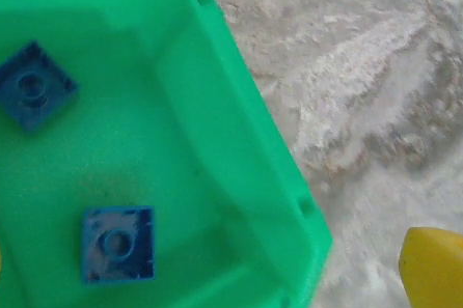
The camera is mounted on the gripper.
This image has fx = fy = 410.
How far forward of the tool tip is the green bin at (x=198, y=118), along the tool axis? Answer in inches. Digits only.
4.0

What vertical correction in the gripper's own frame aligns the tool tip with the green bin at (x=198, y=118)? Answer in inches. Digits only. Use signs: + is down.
0.8

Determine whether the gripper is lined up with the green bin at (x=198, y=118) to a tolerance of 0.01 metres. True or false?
False

